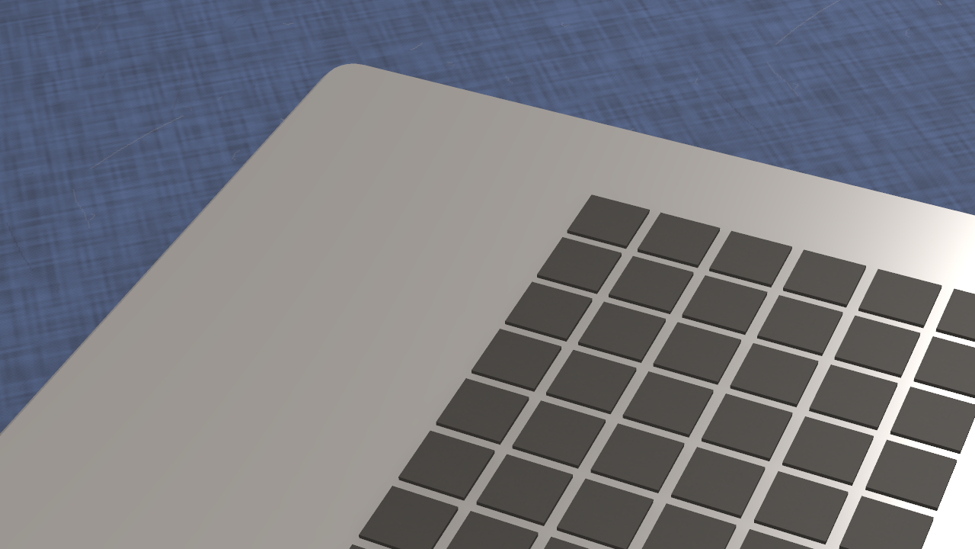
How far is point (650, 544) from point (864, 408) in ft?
0.215

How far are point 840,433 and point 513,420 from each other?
0.073 m

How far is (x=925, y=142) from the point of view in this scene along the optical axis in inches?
22.64

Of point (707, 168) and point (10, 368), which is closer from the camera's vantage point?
point (10, 368)

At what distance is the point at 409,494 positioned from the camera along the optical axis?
458mm

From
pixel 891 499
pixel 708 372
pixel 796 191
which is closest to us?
pixel 891 499

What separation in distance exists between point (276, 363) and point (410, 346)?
0.032 m

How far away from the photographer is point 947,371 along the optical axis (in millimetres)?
485

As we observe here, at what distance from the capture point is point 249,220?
1.757 ft

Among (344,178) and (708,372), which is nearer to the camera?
(708,372)

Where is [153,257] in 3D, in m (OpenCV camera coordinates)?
(-0.087, -0.004, 0.544)

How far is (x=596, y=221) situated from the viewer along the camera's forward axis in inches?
20.88

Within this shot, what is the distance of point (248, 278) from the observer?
518mm

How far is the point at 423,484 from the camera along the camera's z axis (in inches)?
18.12

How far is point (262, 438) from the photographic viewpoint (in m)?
0.474

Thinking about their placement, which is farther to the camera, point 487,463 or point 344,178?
point 344,178

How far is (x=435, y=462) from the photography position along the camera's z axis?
1.527 feet

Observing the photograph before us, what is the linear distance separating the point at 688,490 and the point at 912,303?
0.278 feet

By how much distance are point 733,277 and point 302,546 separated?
0.133 metres

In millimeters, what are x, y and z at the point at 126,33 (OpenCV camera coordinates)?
(-108, -72, 626)

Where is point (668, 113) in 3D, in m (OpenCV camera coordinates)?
(0.051, -0.045, 0.588)

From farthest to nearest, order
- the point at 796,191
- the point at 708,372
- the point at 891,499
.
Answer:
the point at 796,191
the point at 708,372
the point at 891,499

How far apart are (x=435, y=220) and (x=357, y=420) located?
7.5cm
